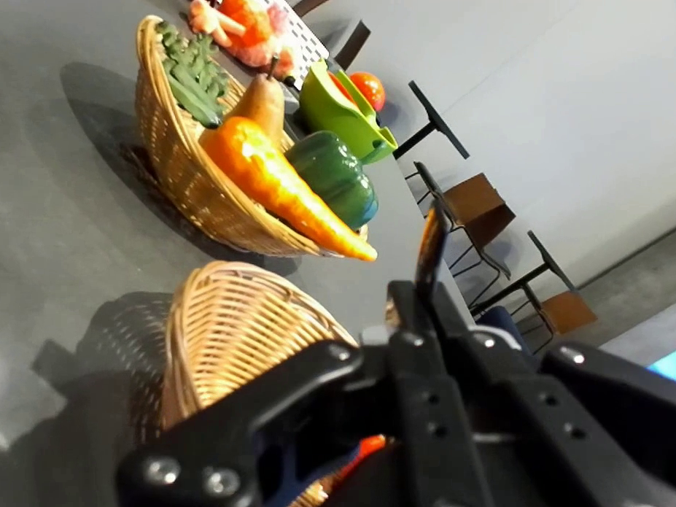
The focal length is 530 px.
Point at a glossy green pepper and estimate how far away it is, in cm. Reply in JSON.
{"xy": [328, 166], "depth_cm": 39.5}
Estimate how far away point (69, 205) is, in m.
0.292
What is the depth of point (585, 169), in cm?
328.0
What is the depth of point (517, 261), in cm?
364.4
